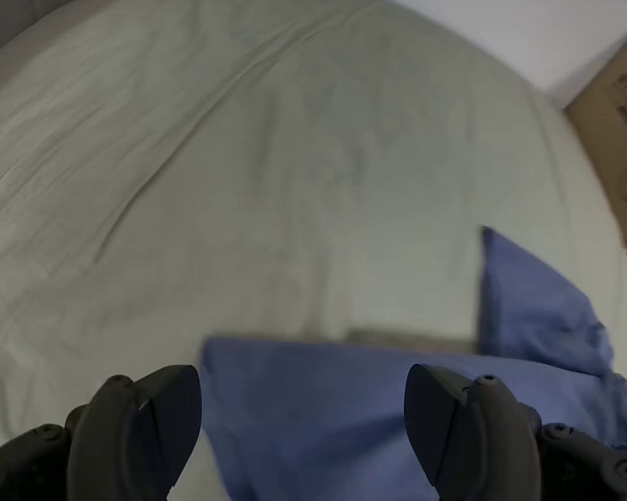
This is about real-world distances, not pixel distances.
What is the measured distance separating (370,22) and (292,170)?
0.449 metres

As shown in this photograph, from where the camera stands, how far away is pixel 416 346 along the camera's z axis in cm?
19.2

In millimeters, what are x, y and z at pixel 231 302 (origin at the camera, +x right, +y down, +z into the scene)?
(-51, 33, 172)

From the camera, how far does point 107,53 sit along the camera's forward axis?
0.790 feet

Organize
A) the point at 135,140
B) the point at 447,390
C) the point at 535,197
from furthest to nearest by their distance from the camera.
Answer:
1. the point at 535,197
2. the point at 135,140
3. the point at 447,390

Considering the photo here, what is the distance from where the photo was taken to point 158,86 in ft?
0.763

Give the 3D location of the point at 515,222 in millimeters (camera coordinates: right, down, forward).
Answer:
(241, -33, 287)

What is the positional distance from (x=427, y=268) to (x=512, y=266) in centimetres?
12.0

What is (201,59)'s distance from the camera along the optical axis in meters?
0.264

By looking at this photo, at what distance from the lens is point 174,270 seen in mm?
169

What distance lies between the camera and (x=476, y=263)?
0.789ft

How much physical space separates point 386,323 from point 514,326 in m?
0.144

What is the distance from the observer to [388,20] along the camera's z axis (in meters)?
0.477

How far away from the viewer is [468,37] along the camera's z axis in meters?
0.633

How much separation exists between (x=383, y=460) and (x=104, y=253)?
8.96 inches

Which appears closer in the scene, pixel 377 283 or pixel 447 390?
pixel 447 390

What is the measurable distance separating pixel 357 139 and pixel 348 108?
48mm

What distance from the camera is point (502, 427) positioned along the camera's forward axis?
0.054 metres

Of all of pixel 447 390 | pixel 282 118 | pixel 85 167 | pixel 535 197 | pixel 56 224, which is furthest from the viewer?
pixel 535 197

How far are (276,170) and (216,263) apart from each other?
9.1 centimetres

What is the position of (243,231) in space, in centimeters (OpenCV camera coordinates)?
(-4.8, -1.3, 19.3)

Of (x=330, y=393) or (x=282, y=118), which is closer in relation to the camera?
(x=330, y=393)

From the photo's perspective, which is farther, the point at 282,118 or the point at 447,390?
the point at 282,118
